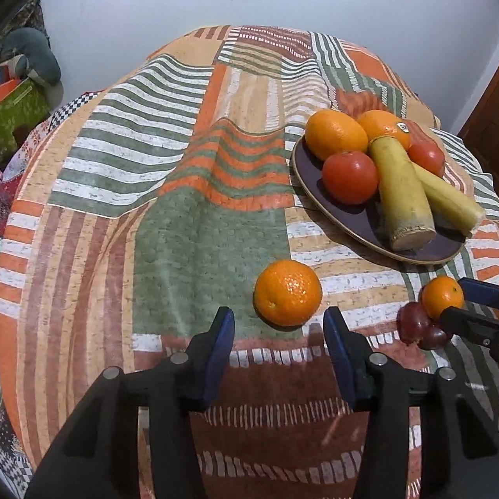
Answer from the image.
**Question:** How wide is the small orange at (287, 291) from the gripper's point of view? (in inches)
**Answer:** Somewhere near 1.4 inches.

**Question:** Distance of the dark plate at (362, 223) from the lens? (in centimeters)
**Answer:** It's roughly 18.0 centimeters from the lens.

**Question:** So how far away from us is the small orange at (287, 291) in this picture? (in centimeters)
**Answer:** Maybe 12.0 centimeters.

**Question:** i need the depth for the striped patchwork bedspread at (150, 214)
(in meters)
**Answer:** Depth: 0.140 meters.

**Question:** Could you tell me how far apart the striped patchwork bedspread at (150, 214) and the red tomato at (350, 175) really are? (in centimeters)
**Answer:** Estimated: 14.3 centimeters.

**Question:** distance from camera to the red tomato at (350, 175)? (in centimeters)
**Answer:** The depth is 16.7 centimeters.

